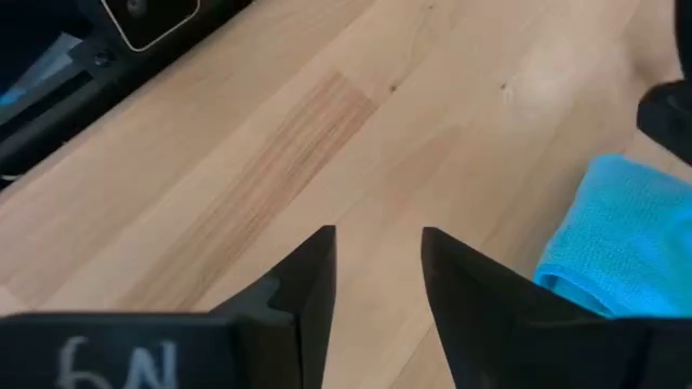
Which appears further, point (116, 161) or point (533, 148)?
point (533, 148)

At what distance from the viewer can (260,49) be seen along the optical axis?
196 millimetres

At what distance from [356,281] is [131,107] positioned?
5.55 inches

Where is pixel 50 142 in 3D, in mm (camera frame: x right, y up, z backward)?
(-137, 24, -160)

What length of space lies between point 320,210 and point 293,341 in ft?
0.395

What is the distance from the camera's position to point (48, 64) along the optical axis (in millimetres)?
168

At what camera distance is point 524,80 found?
0.232m

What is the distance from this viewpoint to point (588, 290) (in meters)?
0.165

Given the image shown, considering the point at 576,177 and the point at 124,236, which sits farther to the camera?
the point at 576,177

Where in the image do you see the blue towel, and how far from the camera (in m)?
(615, 238), 0.175 m

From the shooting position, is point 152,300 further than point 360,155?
No

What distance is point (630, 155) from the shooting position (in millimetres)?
236

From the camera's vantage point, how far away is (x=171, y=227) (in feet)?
0.531

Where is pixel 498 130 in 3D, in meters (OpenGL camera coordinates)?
(0.094, 0.040, -0.217)

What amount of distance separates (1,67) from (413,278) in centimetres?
21.9

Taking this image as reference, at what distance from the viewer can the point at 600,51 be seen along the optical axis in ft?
0.839

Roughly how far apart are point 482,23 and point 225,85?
176 mm

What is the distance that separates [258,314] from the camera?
58 mm
